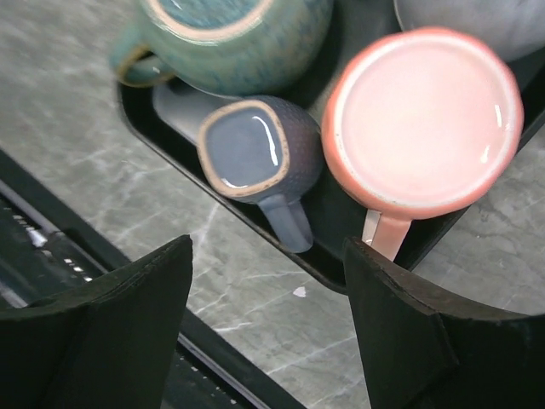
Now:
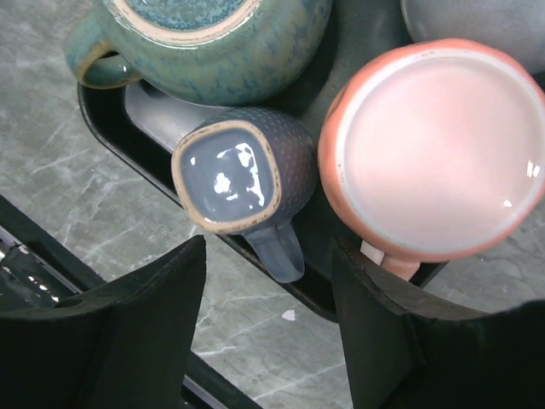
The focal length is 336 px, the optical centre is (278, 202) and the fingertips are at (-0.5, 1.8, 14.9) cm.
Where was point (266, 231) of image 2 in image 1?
[277, 198]
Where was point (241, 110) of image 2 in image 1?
[255, 96]
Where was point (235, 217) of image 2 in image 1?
[250, 183]
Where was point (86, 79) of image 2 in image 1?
[125, 78]
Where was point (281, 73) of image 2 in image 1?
[289, 65]
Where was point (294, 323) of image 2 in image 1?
[304, 299]
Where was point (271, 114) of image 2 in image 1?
[281, 100]
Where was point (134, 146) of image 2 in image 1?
[163, 137]
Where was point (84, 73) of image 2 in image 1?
[124, 72]
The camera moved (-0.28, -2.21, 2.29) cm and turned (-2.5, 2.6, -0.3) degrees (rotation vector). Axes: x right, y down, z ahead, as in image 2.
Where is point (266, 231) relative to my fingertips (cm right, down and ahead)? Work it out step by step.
In image 1: (277, 198)
Lens distortion: small
Corrected for the turn = (277, 198) rotated by (2.5, -2.6, 0.3) degrees = (262, 183)
Disparity in y = 183 - 231 = -48 px
Pixels from centre = 183 - 202 = -19 px
Depth = (focal length · move down - pixels from centre · move ahead) / disparity = (336 · (-2.21) - (-19) · 2.29) / (-48) = (-742.56 - (-43.51)) / (-48) = -699.05 / (-48) = 14.6 cm
Right of the camera = (x - centre x) · depth / focal length = (266 - 278) · 14.6 / 336 = -0.5 cm
Down from the camera = (y - centre y) · depth / focal length = (231 - 202) · 14.6 / 336 = 1.3 cm
From the fingertips = (right, down, depth) - fingertips = (-0.5, 1.3, 14.6) - (-0.5, 1.8, 14.9) = (0.0, -0.5, -0.3) cm
Would closing now pinch that exact spot? yes
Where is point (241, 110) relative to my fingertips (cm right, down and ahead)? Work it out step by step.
In image 1: (255, 96)
Lens distortion: small
Corrected for the turn = (255, 96) rotated by (2.5, -2.6, 0.3) degrees = (240, 79)
Disparity in y = 79 - 110 = -31 px
Pixels from centre = 79 - 202 = -123 px
Depth = (focal length · move down - pixels from centre · move ahead) / disparity = (336 · (-2.21) - (-123) · 2.29) / (-31) = (-742.56 - (-281.67)) / (-31) = -460.89 / (-31) = 14.9 cm
Right of the camera = (x - centre x) · depth / focal length = (241 - 278) · 14.9 / 336 = -1.6 cm
Down from the camera = (y - centre y) · depth / focal length = (110 - 202) · 14.9 / 336 = -4.1 cm
From the fingertips = (right, down, depth) - fingertips = (-1.6, -4.1, 14.9) - (-0.5, 1.8, 14.9) = (-1.1, -5.9, 0.0) cm
Would closing now pinch that exact spot? no
